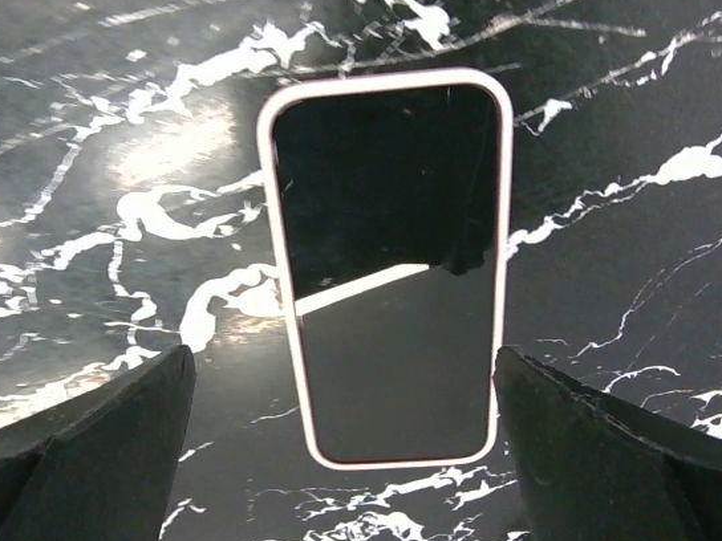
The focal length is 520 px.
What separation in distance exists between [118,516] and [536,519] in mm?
89

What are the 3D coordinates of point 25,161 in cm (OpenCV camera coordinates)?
(-11.1, -3.6, 16.9)

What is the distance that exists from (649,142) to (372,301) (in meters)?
0.106

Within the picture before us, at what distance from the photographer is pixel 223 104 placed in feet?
0.534

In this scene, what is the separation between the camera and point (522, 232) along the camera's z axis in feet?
0.601

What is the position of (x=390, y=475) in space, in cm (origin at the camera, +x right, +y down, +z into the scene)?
(1.3, 9.3, 23.2)

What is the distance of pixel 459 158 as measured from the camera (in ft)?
0.553

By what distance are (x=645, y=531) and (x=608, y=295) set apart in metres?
0.135

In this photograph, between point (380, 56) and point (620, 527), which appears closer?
point (620, 527)

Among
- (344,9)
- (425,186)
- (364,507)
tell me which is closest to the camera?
(344,9)

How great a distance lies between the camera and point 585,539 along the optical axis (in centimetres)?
9.1

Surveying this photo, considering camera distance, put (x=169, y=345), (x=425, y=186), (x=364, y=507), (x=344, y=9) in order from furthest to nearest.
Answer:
(x=364, y=507)
(x=169, y=345)
(x=425, y=186)
(x=344, y=9)

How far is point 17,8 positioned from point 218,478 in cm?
19.3

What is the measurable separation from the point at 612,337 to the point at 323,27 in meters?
0.154

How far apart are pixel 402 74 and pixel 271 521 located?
0.207 metres

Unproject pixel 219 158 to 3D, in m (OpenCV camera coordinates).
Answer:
(-0.046, -0.037, 0.170)

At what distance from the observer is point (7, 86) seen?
159 mm

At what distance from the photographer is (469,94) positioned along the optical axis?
16.0cm

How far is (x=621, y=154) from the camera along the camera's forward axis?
0.564 feet

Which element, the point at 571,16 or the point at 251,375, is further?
the point at 251,375

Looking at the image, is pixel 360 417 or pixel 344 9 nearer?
pixel 344 9

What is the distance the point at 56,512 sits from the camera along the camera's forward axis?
0.077 metres

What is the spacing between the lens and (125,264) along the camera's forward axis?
18.6cm
